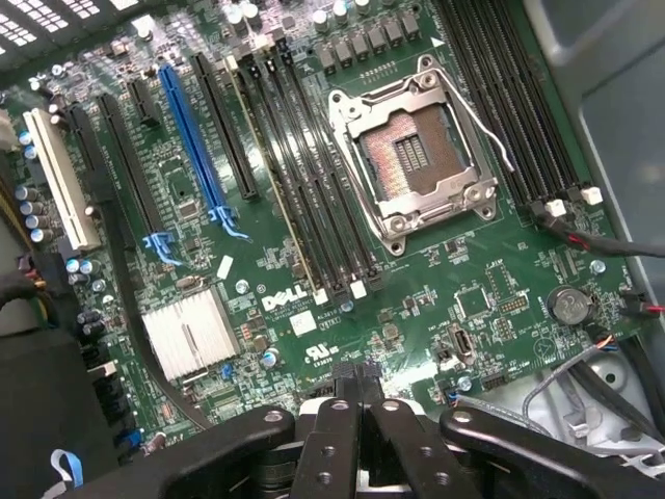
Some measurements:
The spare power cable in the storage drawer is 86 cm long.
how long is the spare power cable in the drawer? The spare power cable is 86 cm long.
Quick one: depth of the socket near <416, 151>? 23.7 cm
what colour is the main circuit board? Green
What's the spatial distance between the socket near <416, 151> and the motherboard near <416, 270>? 6.9 cm
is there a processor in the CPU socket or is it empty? The CPU socket is empty.
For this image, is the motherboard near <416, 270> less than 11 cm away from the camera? no
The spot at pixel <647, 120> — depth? 18.5 cm
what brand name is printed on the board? DELL
